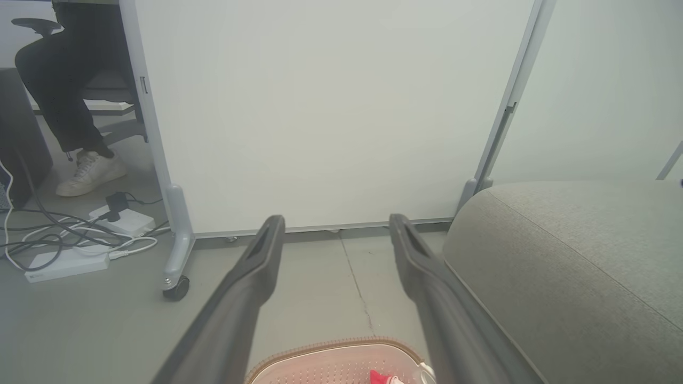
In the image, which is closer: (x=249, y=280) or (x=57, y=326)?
(x=249, y=280)

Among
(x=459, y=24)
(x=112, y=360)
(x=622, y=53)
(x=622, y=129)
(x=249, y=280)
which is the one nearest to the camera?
(x=249, y=280)

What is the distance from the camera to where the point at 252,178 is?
0.700 metres

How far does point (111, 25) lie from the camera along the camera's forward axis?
81.9 cm

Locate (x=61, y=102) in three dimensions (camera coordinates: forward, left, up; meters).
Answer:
(0.844, 0.957, 0.287)

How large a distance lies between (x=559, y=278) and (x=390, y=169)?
48.3cm

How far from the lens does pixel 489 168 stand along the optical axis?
0.894 m

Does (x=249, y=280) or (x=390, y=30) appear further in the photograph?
(x=390, y=30)

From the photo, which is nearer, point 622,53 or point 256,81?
point 256,81

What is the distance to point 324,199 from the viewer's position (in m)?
0.792

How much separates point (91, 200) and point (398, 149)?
1155 mm

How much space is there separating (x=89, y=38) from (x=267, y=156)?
0.786 metres

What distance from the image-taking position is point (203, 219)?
72.4cm

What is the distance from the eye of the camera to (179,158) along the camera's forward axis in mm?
625

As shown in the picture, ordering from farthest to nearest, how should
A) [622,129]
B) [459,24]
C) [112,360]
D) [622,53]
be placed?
[622,129]
[622,53]
[459,24]
[112,360]

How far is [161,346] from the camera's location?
52.6cm

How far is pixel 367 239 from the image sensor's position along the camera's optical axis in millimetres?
908

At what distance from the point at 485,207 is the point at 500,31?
48.0 cm

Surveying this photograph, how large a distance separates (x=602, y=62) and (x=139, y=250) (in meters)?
1.574

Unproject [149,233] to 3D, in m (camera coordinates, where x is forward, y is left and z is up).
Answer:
(0.839, 0.622, -0.157)

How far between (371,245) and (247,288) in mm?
838

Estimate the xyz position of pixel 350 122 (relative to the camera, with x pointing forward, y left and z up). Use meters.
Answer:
(0.692, -0.028, 0.166)

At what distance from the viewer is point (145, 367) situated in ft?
1.599
